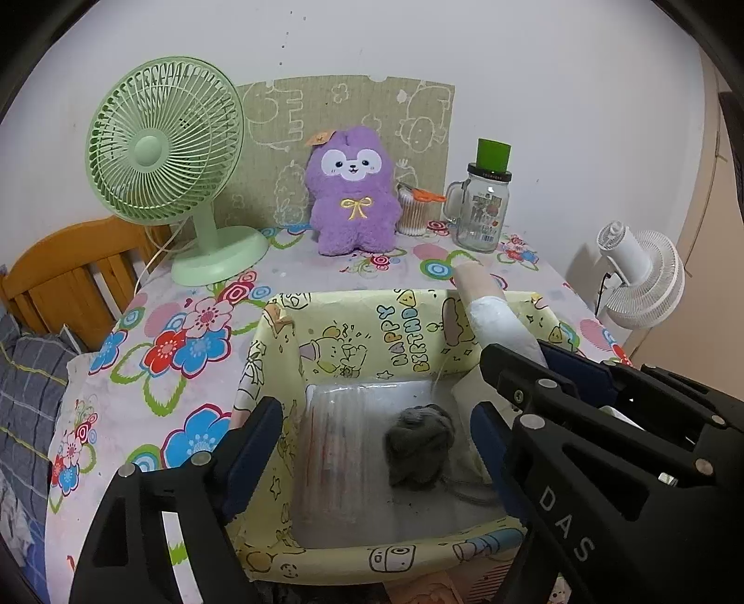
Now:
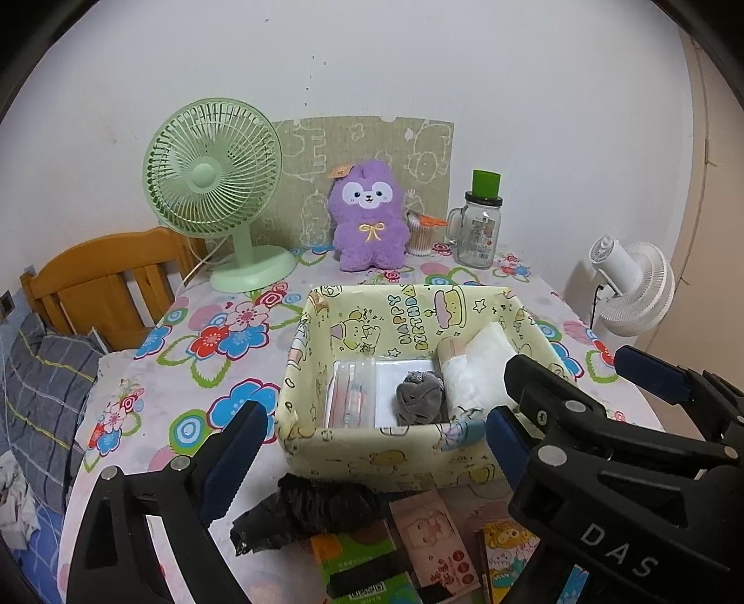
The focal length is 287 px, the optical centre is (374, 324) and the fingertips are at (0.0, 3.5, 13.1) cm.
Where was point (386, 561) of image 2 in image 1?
out of view
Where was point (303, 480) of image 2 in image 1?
[272, 582]
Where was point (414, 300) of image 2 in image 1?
[414, 311]
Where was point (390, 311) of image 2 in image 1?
[380, 327]
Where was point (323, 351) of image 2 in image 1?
[289, 381]
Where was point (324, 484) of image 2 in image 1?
[299, 586]
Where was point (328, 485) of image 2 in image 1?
[304, 587]
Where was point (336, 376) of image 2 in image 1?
[311, 407]
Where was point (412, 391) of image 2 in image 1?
[404, 441]
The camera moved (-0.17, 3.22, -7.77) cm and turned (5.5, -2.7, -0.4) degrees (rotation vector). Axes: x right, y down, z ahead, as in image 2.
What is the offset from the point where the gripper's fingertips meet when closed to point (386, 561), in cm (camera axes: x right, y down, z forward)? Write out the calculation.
Same point in image 1: out of view, so can't triangulate
Depth by eye ~ 13.8 cm
Right of the camera ~ 0.8 cm
Down from the camera ~ 15.3 cm
Offset = (right, down, depth) - fingertips = (0.8, 15.3, 13.8) - (0.0, 3.5, 13.1) = (0.8, 11.8, 0.7) cm
Between the fingers? no
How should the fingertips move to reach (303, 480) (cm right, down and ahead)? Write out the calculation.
Same point in image 1: (272, 582)
Lens distortion: too large to triangulate
Depth by eye ~ 16.7 cm
Right of the camera ~ -4.8 cm
Down from the camera ~ 10.4 cm
Offset = (right, down, depth) - fingertips = (-4.8, 10.4, 16.7) - (0.0, 3.5, 13.1) = (-4.8, 6.9, 3.6) cm
Between the fingers? no
